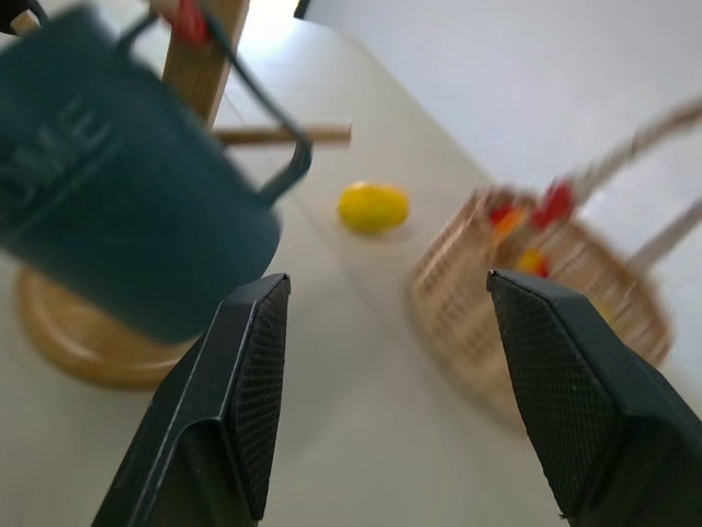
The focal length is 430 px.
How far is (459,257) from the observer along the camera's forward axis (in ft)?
1.086

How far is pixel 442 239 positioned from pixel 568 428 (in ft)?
0.998

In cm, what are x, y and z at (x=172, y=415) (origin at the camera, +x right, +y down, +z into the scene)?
(-2.3, 2.0, 5.7)

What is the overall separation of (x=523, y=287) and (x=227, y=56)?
143 millimetres

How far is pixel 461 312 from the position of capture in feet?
1.053

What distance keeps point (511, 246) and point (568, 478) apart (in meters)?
0.258

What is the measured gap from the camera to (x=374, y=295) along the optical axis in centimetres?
38.0

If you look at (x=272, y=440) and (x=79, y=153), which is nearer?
(x=272, y=440)

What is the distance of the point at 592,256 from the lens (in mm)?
414

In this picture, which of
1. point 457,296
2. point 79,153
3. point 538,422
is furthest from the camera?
point 457,296

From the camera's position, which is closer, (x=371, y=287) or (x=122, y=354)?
(x=122, y=354)

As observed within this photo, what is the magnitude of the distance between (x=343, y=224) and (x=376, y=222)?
0.114ft

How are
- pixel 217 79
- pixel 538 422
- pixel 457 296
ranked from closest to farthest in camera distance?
pixel 538 422
pixel 217 79
pixel 457 296

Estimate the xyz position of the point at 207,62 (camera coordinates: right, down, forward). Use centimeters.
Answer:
(-5.3, -7.8, 16.6)

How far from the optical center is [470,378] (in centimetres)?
32.6

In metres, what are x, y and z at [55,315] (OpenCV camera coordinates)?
(-0.157, 0.028, 0.232)

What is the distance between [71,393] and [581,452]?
235 millimetres

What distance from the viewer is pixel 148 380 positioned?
0.232m

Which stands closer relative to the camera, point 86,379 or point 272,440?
point 272,440

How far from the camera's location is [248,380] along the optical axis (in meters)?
0.066

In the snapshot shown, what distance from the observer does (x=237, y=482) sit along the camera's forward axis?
2.52 inches

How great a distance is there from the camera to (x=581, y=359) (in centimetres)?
6.4

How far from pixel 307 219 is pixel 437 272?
0.136 meters
